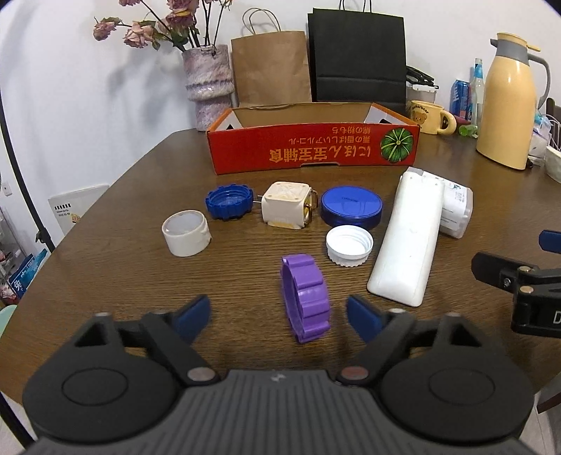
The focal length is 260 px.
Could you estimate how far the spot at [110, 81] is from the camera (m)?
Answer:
roughly 0.639 m
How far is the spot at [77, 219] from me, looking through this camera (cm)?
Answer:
roughly 94.1 cm
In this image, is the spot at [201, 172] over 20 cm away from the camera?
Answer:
yes
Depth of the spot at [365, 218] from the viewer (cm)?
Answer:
roughly 24.7 cm
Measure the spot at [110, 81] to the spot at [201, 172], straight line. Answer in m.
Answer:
roughly 0.642 m
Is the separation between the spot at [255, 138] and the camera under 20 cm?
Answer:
no
